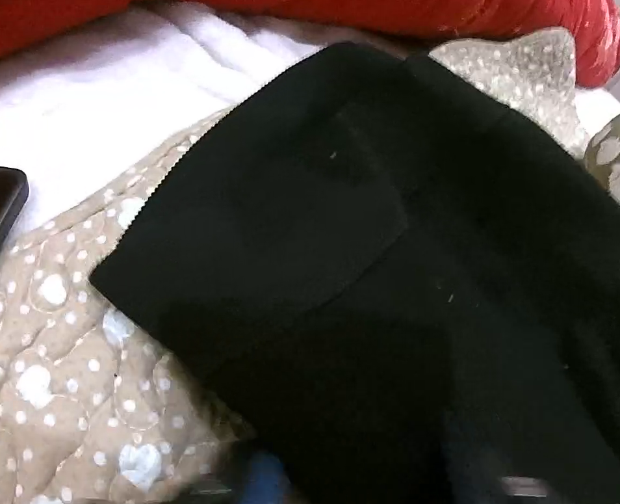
extra depth of point 508,60 over the white sheet near 62,106 - 202 mm.
closer to camera (point 36,491 vs point 110,28) - Point 36,491.
distance from camera to point 396,9 - 265 mm.
the white sheet near 62,106–point 192,170 distance - 92 mm.
less depth (point 192,170 vs point 578,361) - Point 192,170.
distance point 610,411 to point 396,9 - 304 mm.
